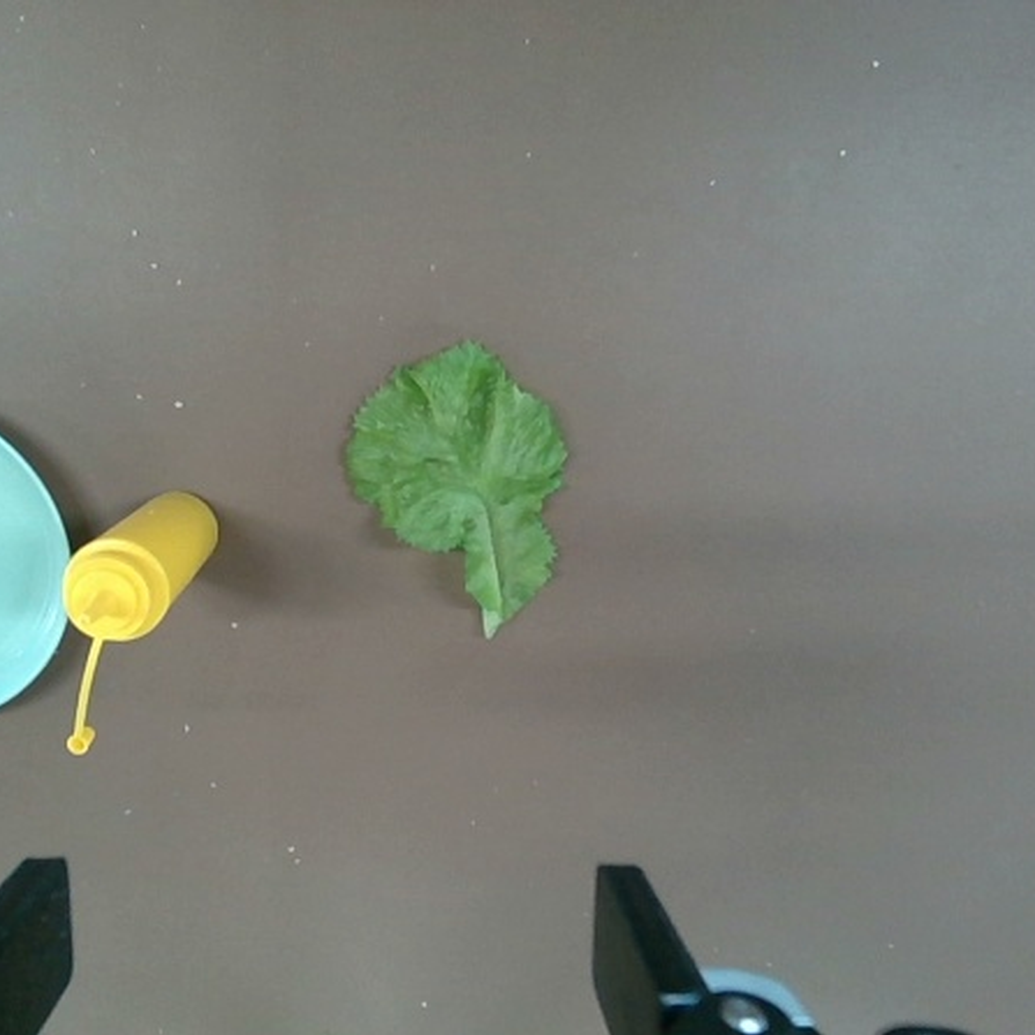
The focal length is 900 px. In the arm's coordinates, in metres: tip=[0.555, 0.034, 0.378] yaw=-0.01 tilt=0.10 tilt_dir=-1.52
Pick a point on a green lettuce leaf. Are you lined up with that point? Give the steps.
Green lettuce leaf: at (457, 452)
Going straight down, the gripper lands at: (370, 521)
Error right in the image ~ 0.051 m
Error up in the image ~ 0.042 m
Image right, in the arm's axes = (cos(yaw), sin(yaw)) = (cos(-0.01), sin(-0.01)) = (1.000, -0.010)
Image up, in the arm's axes = (-sin(yaw), cos(yaw)) = (0.010, 1.000)
Move = error right * image right + error up * image up = 0.051 * (1.000, -0.010) + 0.042 * (0.010, 1.000) = (0.051, 0.041) m
New position = tip + move = (0.555, 0.034) + (0.051, 0.041) = (0.606, 0.075) m
Distance to move = sqrt(0.051**2 + 0.041**2) = 0.065 m
Lined up (within 0.02 m)? 0.065 >= 0.02, so no
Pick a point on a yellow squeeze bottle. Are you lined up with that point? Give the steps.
Yellow squeeze bottle: at (123, 580)
Going straight down, the gripper lands at: (370, 521)
Error right in the image ~ -0.103 m
Error up in the image ~ 0.003 m
Image right, in the arm's axes = (cos(yaw), sin(yaw)) = (cos(-0.01), sin(-0.01)) = (1.000, -0.010)
Image up, in the arm's axes = (-sin(yaw), cos(yaw)) = (0.010, 1.000)
Move = error right * image right + error up * image up = -0.103 * (1.000, -0.010) + 0.003 * (0.010, 1.000) = (-0.103, 0.004) m
New position = tip + move = (0.555, 0.034) + (-0.103, 0.004) = (0.452, 0.038) m
Distance to move = sqrt((-0.103)**2 + 0.004**2) = 0.103 m
Lined up (within 0.02 m)? 0.103 >= 0.02, so no
